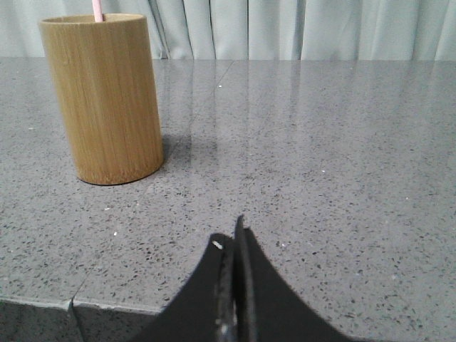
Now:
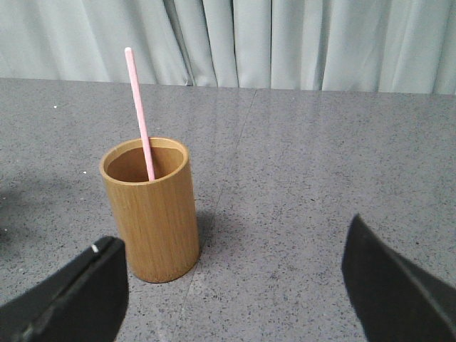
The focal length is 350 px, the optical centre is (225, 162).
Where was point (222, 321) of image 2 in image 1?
[186, 212]
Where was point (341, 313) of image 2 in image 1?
[330, 201]
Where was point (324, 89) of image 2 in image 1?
[303, 58]
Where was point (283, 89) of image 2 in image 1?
[261, 60]
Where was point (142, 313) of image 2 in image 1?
[86, 209]
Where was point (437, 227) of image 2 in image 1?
[432, 139]
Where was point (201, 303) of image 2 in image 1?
[161, 199]
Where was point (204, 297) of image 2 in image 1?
[166, 194]
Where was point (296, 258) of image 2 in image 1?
[275, 163]
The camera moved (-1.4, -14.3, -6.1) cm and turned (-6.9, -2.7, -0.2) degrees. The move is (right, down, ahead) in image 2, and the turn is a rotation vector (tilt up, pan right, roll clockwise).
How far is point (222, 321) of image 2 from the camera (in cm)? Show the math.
In image 1: (186, 212)
Lens distortion: small
Corrected for the turn = (186, 212) rotated by (6.9, 2.7, 0.2) degrees = (203, 169)
Parallax in y = 169 - 321 = -152 px
Pixels from centre = 169 - 162 = 7 px
Depth = (focal length · move down - pixels from centre · move ahead) / parallax = (350 · (-14.3) - 7 · (-6.1)) / (-152) = (-5005 - (-42.7)) / (-152) = -4962.3 / (-152) = 32.6 cm
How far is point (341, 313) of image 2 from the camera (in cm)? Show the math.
In image 1: (330, 201)
Lens distortion: small
Corrected for the turn = (330, 201) rotated by (6.9, 2.7, 0.2) degrees = (347, 159)
Parallax in y = 159 - 313 = -154 px
Pixels from centre = 159 - 162 = -3 px
Depth = (focal length · move down - pixels from centre · move ahead) / parallax = (350 · (-14.3) - (-3) · (-6.1)) / (-154) = (-5005 - 18.3) / (-154) = -5023.3 / (-154) = 32.6 cm
